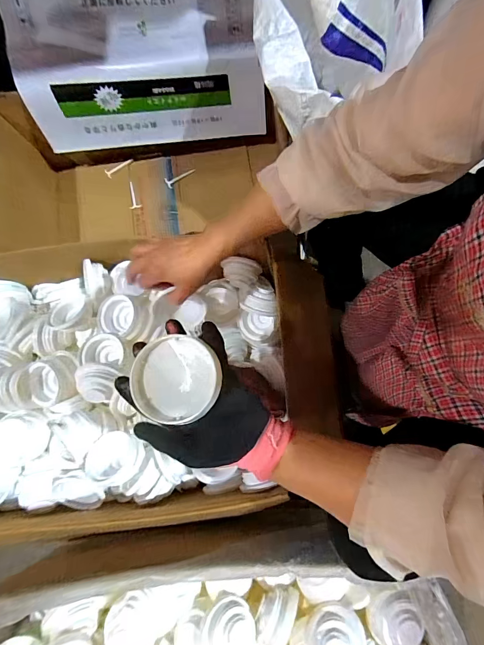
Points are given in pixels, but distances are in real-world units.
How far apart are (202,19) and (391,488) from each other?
101.1cm

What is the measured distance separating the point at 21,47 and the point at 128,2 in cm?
25.8

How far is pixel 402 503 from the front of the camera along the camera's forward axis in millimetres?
276

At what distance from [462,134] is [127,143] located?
3.065 ft

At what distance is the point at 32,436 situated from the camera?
2.154ft

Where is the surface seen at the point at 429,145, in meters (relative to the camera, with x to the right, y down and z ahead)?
(0.167, -0.155, 0.269)

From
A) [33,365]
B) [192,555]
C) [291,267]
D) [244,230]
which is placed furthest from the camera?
[291,267]

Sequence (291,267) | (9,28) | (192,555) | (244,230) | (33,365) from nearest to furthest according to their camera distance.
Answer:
(244,230)
(192,555)
(33,365)
(291,267)
(9,28)

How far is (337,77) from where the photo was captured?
31.36 inches

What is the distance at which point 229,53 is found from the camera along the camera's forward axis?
80.4 centimetres

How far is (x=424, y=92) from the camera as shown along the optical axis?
0.809 feet

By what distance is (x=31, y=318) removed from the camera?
26.86 inches

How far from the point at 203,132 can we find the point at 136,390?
0.85 m

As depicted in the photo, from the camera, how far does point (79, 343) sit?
68.9 cm

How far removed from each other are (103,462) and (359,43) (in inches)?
38.35

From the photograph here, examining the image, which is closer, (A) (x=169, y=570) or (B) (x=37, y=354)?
(A) (x=169, y=570)

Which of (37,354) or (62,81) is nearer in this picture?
(37,354)

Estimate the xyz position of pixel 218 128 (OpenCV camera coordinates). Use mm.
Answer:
(-54, -540, 944)

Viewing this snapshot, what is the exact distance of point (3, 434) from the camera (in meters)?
0.67

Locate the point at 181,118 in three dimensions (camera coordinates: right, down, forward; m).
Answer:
(-0.148, -0.542, 0.916)

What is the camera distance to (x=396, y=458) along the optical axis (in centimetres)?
31.1

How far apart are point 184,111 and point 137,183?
30.3 centimetres

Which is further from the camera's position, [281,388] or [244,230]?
[281,388]
